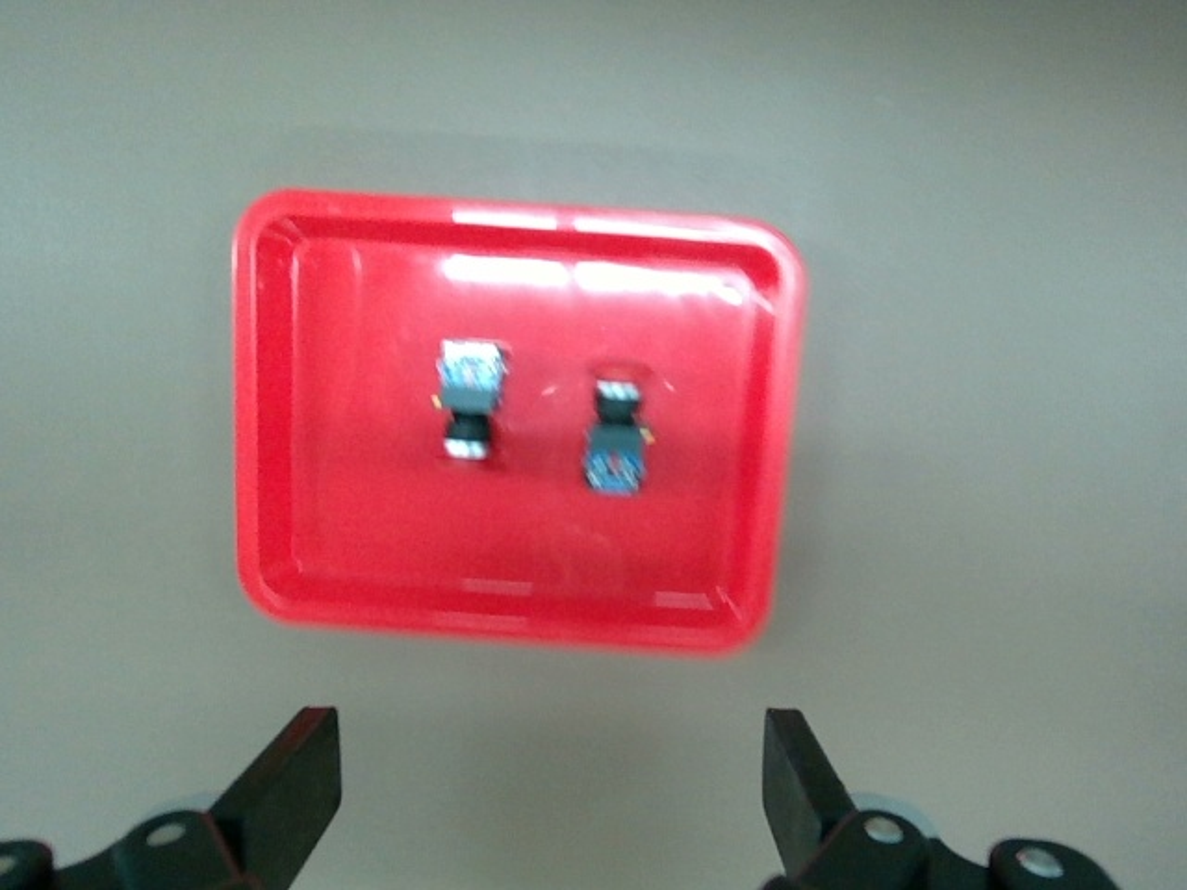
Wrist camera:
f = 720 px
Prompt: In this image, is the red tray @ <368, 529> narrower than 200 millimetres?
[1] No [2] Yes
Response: [1] No

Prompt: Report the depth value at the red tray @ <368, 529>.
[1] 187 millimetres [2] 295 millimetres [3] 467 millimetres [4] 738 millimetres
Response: [3] 467 millimetres

